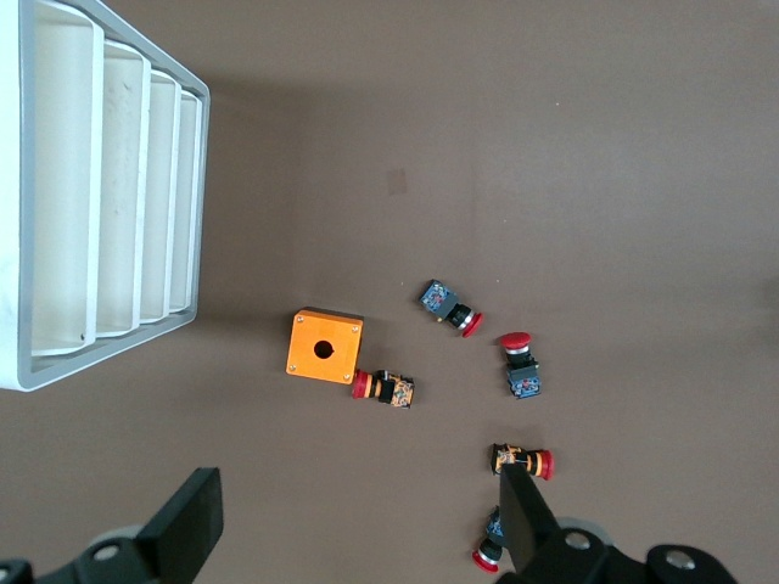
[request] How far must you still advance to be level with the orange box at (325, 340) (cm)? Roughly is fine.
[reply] Something like 38 centimeters.
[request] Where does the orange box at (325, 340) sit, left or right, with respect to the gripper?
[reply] Easy: left.
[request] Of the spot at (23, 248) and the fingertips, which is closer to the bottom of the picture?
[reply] The fingertips are closer to the bottom edge than the spot at (23, 248).
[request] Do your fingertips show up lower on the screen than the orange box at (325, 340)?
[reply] Yes.
